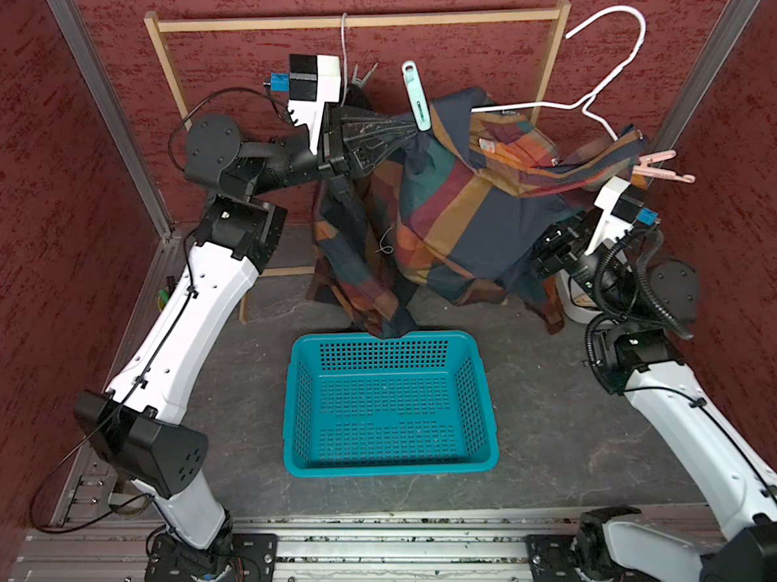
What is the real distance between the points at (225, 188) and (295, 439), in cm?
50.9
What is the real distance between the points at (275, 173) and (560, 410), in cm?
74.2
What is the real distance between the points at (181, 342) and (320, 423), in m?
0.501
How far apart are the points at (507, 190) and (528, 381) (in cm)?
57.0
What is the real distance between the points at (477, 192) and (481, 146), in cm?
5.4
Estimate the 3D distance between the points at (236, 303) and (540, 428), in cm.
66.4
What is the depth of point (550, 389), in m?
0.951
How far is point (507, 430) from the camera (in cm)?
89.6
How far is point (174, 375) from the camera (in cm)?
44.6
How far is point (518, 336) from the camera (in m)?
1.031
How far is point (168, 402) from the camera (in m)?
0.438
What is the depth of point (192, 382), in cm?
47.9
